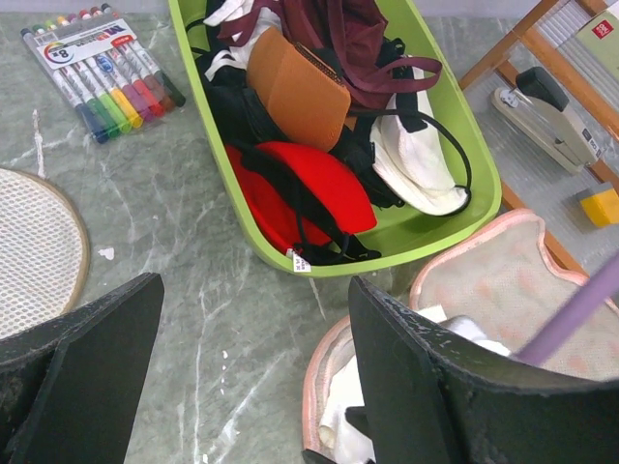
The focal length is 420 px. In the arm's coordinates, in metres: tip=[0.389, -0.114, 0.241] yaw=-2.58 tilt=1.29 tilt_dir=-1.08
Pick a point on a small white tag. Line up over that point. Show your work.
Small white tag: pixel (302, 266)
Going straight down, the gripper lands at: (194, 355)
Error right in the image ~ 0.069 m
Error up in the image ~ 0.061 m
Image right, in the arm's axes = (cos(yaw), sin(yaw)) = (cos(-2.58), sin(-2.58)) = (-0.846, -0.533)
Image up, in the arm's axes = (-sin(yaw), cos(yaw)) = (0.533, -0.846)
Move = error right * image right + error up * image up = 0.069 * (-0.846, -0.533) + 0.061 * (0.533, -0.846) = (-0.026, -0.088) m
Goal = tip + move = (0.389, -0.114) + (-0.026, -0.088) = (0.363, -0.202) m
Distance to move = sqrt((-0.026)**2 + (-0.088)**2) = 0.092 m
Lined up before moving (within 0.02 m)? 0.092 >= 0.02, so no
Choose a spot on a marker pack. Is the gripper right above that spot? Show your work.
Marker pack: pixel (120, 92)
Going straight down, the gripper lands at: (194, 355)
Error right in the image ~ -0.095 m
Error up in the image ~ 0.244 m
Image right, in the arm's axes = (cos(yaw), sin(yaw)) = (cos(-2.58), sin(-2.58)) = (-0.846, -0.533)
Image up, in the arm's axes = (-sin(yaw), cos(yaw)) = (0.533, -0.846)
Move = error right * image right + error up * image up = -0.095 * (-0.846, -0.533) + 0.244 * (0.533, -0.846) = (0.210, -0.156) m
Goal = tip + move = (0.389, -0.114) + (0.210, -0.156) = (0.599, -0.270) m
Distance to move = sqrt(0.210**2 + (-0.156)**2) = 0.262 m
Lined up (within 0.02 m)? 0.262 >= 0.02, so no
